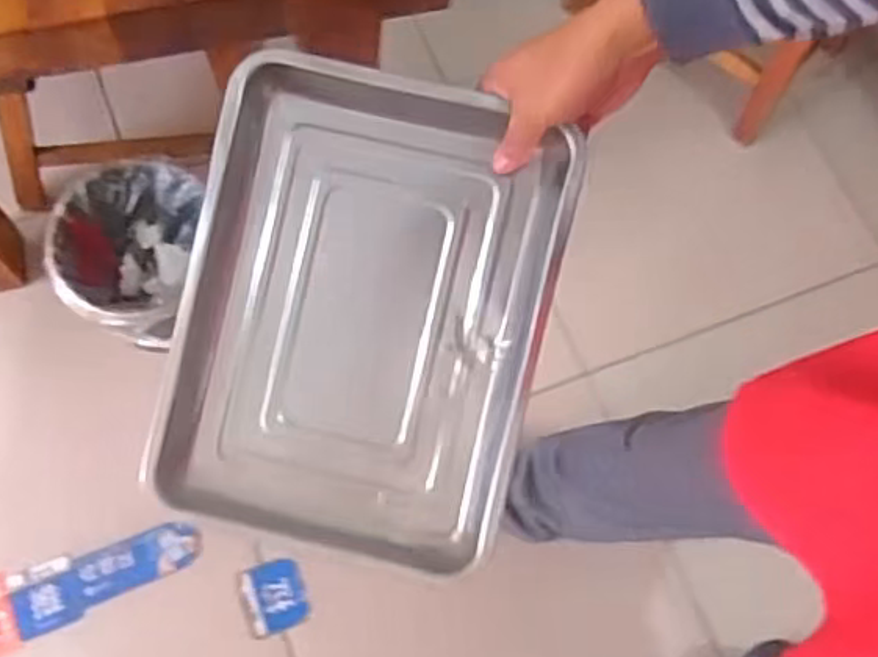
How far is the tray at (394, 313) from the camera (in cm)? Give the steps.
Endpoints: (417, 81), (308, 547)
Real size ≈ 35.3 cm
Size in pixels = √((417 − 308)² + (547 − 81)²) = 479 px
Focal length ≈ 900 px
Distance from the camera = focal length × real size / size in pixels = 900 × 35.3 / 479 = 66.3 cm
